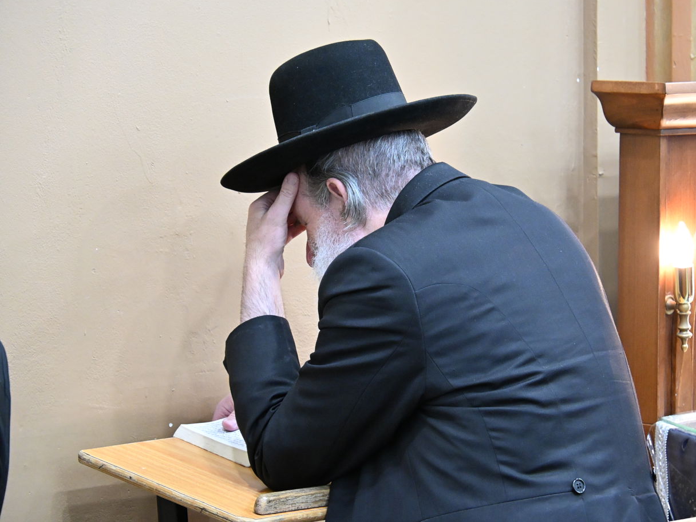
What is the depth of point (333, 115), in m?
4.654
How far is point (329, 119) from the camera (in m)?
4.654
